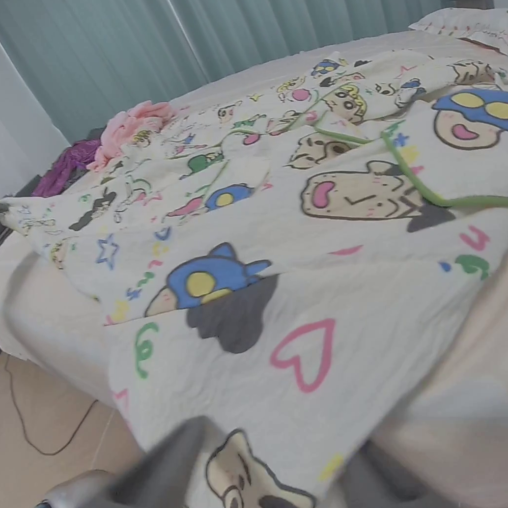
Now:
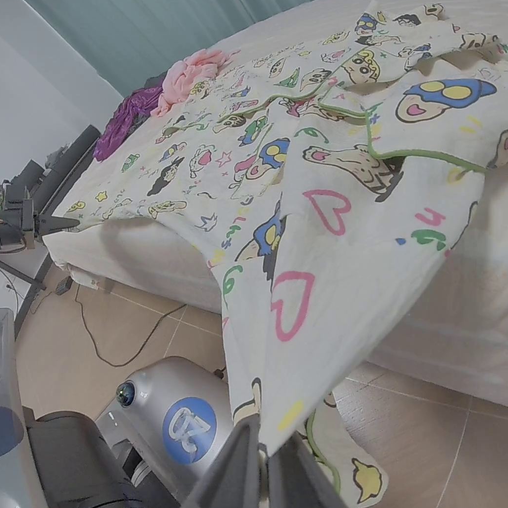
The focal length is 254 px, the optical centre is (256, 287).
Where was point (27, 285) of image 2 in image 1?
out of view
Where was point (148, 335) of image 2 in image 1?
[79, 420]
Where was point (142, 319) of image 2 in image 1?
[74, 401]
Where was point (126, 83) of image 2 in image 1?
[74, 135]
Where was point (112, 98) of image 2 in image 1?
[62, 150]
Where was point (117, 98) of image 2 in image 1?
[68, 152]
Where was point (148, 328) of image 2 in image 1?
[79, 411]
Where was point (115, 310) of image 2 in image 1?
[45, 385]
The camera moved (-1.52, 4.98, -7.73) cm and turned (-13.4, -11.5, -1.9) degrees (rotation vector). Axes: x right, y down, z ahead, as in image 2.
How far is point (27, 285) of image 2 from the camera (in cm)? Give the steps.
Match in image 1: out of view, so can't triangulate
Estimated depth ≈ 203.5 cm
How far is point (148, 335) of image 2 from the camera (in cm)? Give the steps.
Match in image 1: (79, 420)
Lens distortion: too large to triangulate
Estimated depth ≈ 91.5 cm
